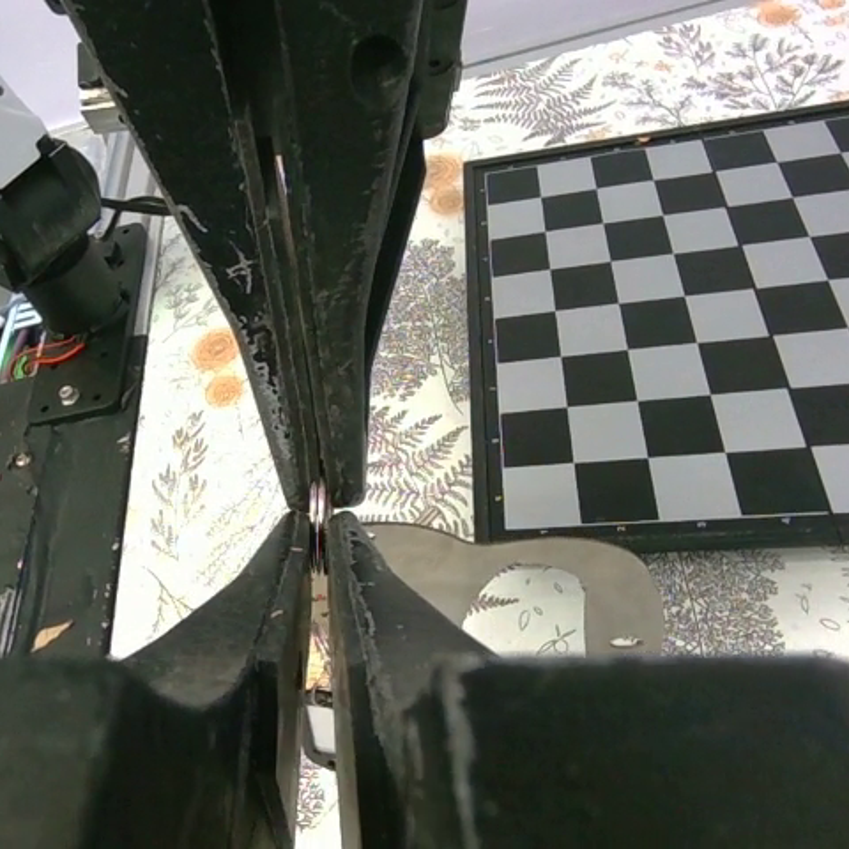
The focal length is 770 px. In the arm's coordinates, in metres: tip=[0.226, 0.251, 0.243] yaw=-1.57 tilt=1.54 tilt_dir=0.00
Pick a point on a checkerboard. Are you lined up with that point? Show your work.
Checkerboard: at (770, 287)
Where the gripper would land if it went straight down: (317, 527)
Gap right in the image: about 0.202 m
Gap up in the image: about 0.245 m
Image right, in the arm's axes = (cos(yaw), sin(yaw)) = (cos(-1.57), sin(-1.57)) = (0.001, -1.000)
Image up, in the arm's axes = (-sin(yaw), cos(yaw)) = (1.000, 0.001)
Move = gap right * image right + gap up * image up = 0.202 * (0.001, -1.000) + 0.245 * (1.000, 0.001) = (0.245, -0.202) m
Target = tip + move = (0.226, 0.251) + (0.245, -0.202) = (0.471, 0.049) m
Distance to move = sqrt(0.245^2 + (-0.202)^2) = 0.318 m
Lined up (within 0.02 m)? 0.318 >= 0.02, so no
